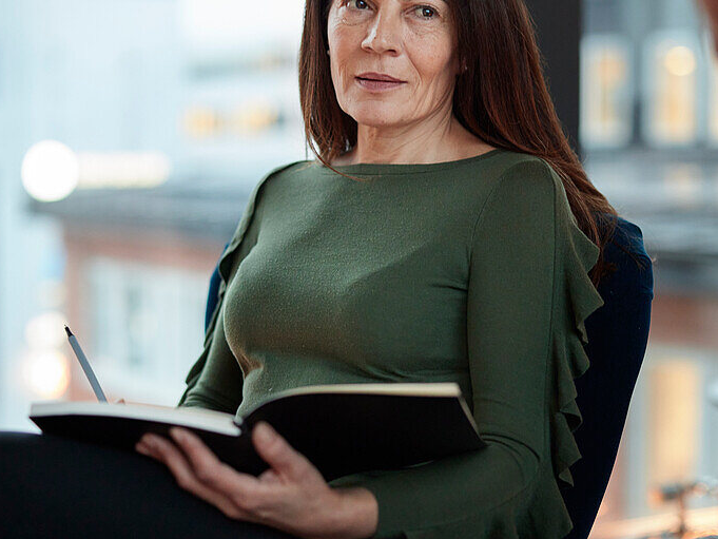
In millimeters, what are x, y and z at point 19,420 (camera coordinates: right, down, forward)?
(-809, 359, 2715)

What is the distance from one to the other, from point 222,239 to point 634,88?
2473mm

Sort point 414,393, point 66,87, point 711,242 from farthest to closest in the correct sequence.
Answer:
1. point 711,242
2. point 66,87
3. point 414,393

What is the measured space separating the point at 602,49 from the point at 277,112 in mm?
2137

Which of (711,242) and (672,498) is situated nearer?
(672,498)

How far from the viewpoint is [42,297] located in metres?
2.69

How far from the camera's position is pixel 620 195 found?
464 centimetres

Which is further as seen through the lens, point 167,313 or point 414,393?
point 167,313

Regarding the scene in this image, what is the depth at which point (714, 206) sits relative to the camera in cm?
463

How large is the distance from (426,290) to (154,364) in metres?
1.61

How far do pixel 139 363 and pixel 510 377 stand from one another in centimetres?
175

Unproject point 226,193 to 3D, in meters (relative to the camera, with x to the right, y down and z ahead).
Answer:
(-0.34, -0.19, 2.88)

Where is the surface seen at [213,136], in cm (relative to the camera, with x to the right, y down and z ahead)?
(-37, -34, 284)

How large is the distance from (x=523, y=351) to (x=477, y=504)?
19 centimetres

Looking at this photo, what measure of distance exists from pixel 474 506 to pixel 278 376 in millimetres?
351

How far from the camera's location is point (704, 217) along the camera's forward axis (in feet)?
15.1

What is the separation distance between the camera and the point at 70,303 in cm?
280

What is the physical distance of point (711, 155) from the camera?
4.62 meters

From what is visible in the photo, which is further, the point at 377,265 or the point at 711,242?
the point at 711,242

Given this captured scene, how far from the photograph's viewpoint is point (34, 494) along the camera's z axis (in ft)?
3.72

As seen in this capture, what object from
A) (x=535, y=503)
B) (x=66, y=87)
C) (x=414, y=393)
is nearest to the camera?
(x=414, y=393)

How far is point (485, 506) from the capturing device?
126 centimetres

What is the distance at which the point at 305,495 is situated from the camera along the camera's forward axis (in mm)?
1166
